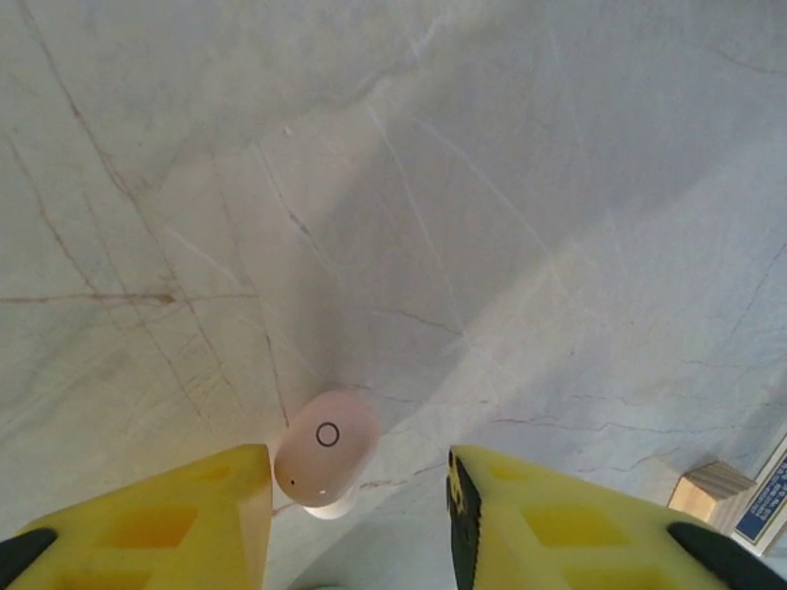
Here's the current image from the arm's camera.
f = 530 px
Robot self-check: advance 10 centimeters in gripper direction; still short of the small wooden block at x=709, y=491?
No
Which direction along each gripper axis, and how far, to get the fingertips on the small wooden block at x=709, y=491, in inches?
5.3 inches to the right, 3.5 inches down and 2.9 inches forward
